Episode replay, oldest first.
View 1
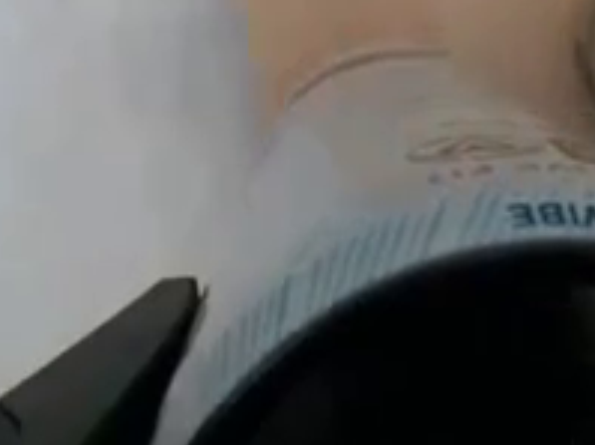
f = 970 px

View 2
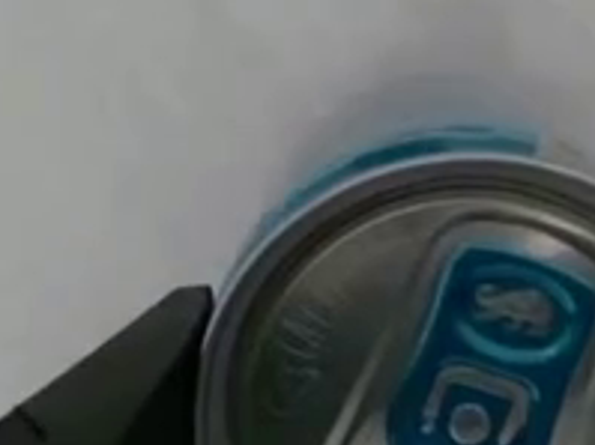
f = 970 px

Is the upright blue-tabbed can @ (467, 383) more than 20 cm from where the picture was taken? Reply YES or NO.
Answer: NO.
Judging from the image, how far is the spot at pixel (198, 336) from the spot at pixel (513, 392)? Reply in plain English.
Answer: The estimated distance from the spot at pixel (513, 392) to the spot at pixel (198, 336) is 3 cm.
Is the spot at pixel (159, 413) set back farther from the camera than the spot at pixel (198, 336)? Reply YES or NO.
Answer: NO.
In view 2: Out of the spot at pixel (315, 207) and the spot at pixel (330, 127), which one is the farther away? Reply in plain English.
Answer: Seen from the camera, of the spot at pixel (315, 207) and the spot at pixel (330, 127) the further one is the spot at pixel (330, 127).
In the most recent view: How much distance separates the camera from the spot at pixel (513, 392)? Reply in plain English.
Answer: Looking through the camera, the spot at pixel (513, 392) is about 9 cm away.
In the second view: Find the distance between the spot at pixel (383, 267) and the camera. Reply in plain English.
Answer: The distance between the lens and the spot at pixel (383, 267) is 9 cm.
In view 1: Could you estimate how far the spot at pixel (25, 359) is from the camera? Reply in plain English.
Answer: The camera is separated from the spot at pixel (25, 359) by 30 cm.
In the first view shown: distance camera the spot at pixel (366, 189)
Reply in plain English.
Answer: From the lens, the spot at pixel (366, 189) is about 9 cm away.
